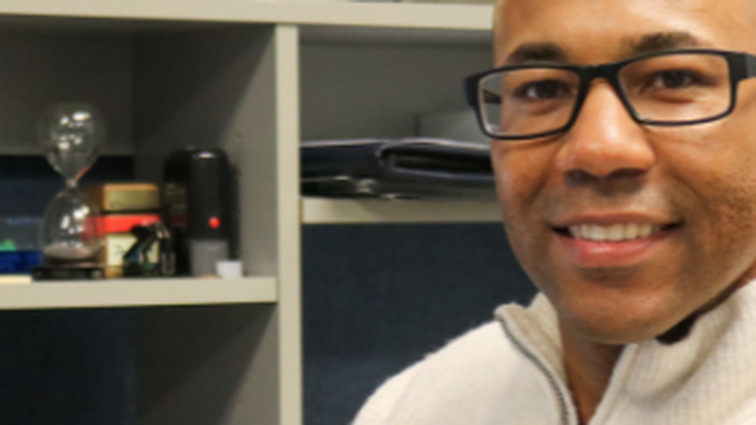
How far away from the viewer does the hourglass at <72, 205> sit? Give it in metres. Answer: 2.266 metres
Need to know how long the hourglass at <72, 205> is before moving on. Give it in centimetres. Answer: 14.4 centimetres
